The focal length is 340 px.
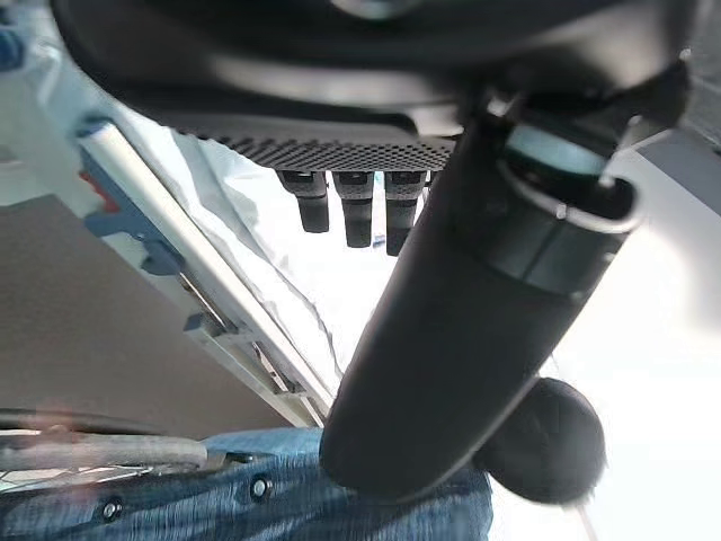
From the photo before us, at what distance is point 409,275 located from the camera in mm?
61

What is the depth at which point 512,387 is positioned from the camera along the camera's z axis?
0.214 ft

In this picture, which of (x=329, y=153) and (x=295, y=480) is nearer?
(x=329, y=153)

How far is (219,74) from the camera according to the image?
45 mm

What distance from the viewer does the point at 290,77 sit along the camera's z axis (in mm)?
47

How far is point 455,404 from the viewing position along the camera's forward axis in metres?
0.07

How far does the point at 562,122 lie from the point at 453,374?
0.150 feet

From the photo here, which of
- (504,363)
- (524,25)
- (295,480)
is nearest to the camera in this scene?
(524,25)

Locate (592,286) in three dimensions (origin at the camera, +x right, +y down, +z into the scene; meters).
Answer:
(0.035, 0.001, 0.056)

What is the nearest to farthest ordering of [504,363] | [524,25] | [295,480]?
[524,25], [504,363], [295,480]

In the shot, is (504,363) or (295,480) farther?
(295,480)

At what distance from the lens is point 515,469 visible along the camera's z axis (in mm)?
74

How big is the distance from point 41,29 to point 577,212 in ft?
1.29

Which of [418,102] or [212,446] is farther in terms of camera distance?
[212,446]

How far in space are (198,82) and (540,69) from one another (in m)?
0.05

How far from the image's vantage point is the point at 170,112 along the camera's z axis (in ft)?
0.17

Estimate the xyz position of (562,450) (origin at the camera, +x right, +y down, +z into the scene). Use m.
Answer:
(0.040, 0.036, 0.074)

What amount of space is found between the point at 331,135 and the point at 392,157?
2.0 centimetres

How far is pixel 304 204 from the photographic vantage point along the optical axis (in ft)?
0.46

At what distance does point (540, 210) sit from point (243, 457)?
211 mm

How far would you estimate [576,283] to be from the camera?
0.180ft

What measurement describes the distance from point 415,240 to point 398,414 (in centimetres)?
3.9

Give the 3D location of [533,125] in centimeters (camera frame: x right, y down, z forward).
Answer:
(2.2, -2.2, 4.8)
